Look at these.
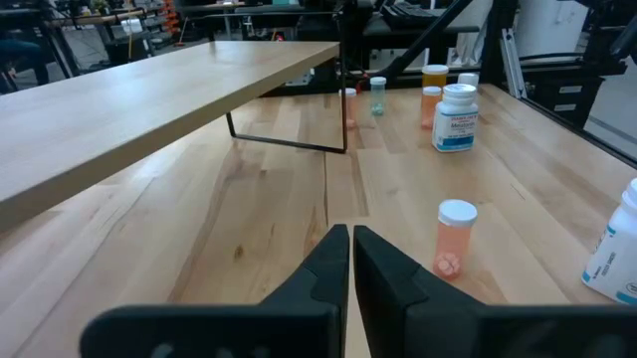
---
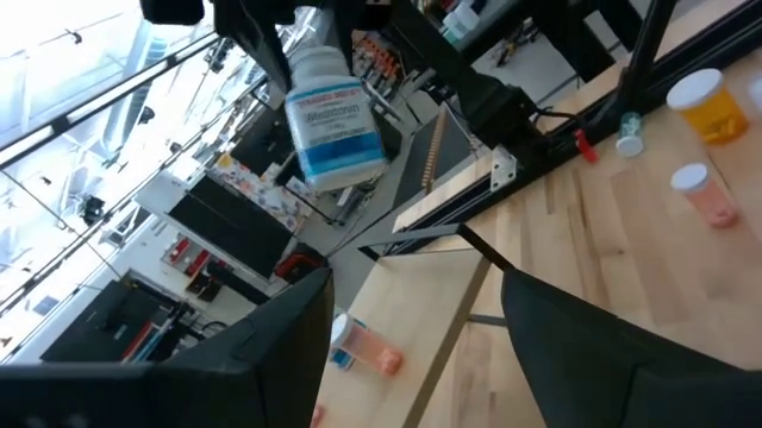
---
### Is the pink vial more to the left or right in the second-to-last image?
Right.

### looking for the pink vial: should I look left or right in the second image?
Right.

